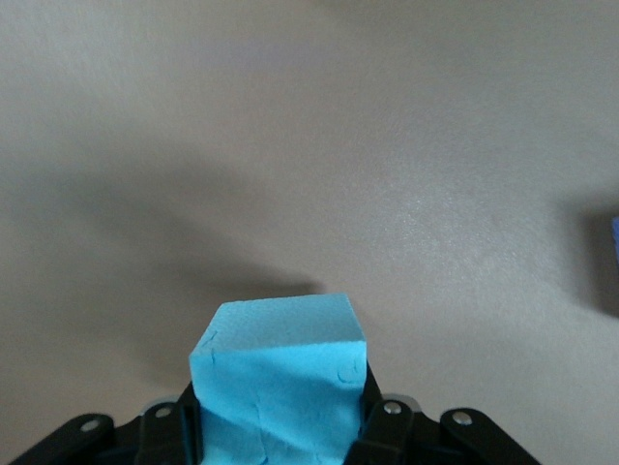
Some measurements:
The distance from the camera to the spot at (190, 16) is 19.4 cm.
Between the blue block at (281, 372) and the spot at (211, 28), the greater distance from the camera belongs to the spot at (211, 28).
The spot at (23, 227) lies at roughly 19.9 cm from the camera.
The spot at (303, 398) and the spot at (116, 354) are 13.3 cm apart.
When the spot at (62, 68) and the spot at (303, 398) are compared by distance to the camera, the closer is the spot at (303, 398).
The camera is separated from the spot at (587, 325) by 20.7 cm.
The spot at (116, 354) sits 20.4 cm from the camera.
